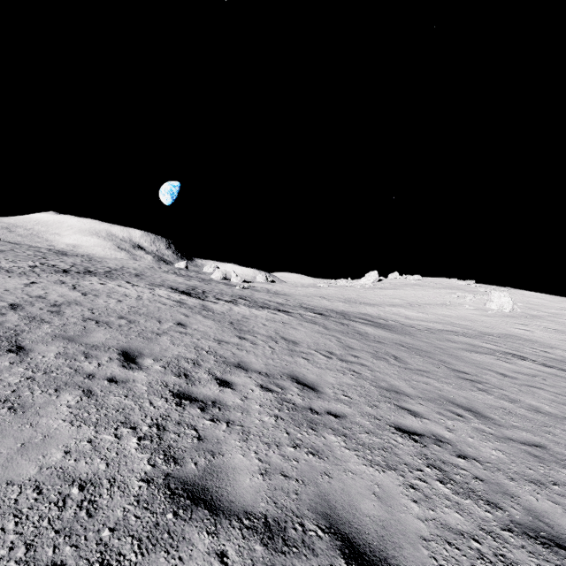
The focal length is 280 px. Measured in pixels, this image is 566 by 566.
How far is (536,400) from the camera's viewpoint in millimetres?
8594

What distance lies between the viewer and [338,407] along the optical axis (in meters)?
5.75

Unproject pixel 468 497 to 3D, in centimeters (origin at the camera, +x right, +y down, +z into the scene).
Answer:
(244, 282, 372)

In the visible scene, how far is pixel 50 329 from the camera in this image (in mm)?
7219

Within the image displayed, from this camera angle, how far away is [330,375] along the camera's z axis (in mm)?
7672

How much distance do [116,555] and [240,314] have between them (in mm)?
12876

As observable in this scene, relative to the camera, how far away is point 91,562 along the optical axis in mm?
2139

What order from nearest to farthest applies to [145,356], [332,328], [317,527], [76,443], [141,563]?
[141,563] < [317,527] < [76,443] < [145,356] < [332,328]

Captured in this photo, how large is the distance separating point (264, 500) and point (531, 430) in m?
6.77

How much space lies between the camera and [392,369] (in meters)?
9.38

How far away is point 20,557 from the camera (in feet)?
6.83

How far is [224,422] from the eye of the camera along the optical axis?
4426 mm

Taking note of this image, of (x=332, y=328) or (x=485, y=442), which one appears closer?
(x=485, y=442)

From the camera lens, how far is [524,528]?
11.0ft

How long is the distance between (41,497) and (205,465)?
5.05ft

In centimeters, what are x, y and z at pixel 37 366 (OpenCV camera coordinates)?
(-441, 150, 509)

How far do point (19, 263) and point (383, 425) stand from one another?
26.9m

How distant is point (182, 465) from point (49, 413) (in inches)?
81.5

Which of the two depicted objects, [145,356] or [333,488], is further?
[145,356]

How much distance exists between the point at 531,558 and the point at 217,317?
1170 centimetres

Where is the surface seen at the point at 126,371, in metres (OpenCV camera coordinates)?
(-3.09, 1.75, 5.57)

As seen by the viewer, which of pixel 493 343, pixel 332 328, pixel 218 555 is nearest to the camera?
pixel 218 555

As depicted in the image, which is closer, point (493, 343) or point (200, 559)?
point (200, 559)
